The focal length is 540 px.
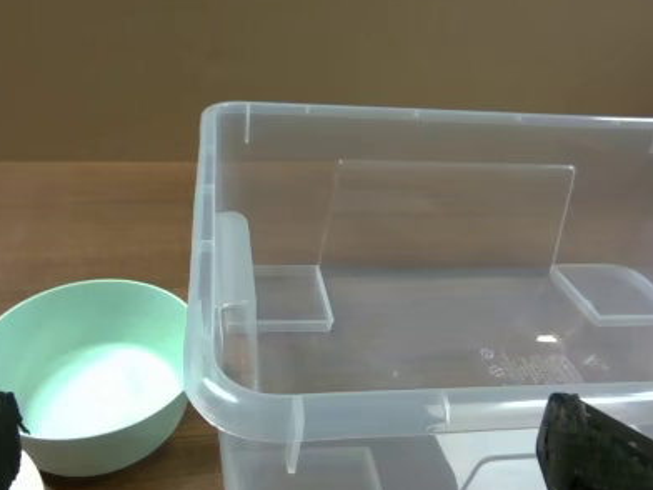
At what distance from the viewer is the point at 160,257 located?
0.435 m

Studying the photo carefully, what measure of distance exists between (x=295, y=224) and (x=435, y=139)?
0.117m

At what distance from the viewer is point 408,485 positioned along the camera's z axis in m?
0.166

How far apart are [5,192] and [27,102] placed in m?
0.099

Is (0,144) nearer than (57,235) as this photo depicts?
No

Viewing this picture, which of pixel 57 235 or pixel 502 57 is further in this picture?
pixel 502 57

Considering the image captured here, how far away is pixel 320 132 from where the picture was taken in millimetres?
369

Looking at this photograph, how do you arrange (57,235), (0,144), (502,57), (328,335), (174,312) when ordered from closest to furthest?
(174,312)
(328,335)
(57,235)
(0,144)
(502,57)

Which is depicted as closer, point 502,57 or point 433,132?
point 433,132

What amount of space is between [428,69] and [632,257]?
0.909ft

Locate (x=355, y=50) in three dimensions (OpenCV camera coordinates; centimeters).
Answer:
(3.0, -20.5, 56.9)

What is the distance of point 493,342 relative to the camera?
389mm

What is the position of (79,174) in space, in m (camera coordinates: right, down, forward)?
(-0.261, -0.075, 0.549)

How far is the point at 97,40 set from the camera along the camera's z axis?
50.8 cm

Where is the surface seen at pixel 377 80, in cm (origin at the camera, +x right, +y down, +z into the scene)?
(5.5, -18.0, 59.3)

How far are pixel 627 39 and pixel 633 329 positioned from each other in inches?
14.89

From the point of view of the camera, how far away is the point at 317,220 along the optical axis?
40.4 centimetres

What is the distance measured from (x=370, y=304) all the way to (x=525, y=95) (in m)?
0.376

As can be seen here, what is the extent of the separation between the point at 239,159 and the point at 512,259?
9.53 inches

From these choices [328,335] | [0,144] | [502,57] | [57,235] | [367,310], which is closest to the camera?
[328,335]

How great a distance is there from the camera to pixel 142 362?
0.331 meters

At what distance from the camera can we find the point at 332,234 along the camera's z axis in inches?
16.23

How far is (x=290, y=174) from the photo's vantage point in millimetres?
379
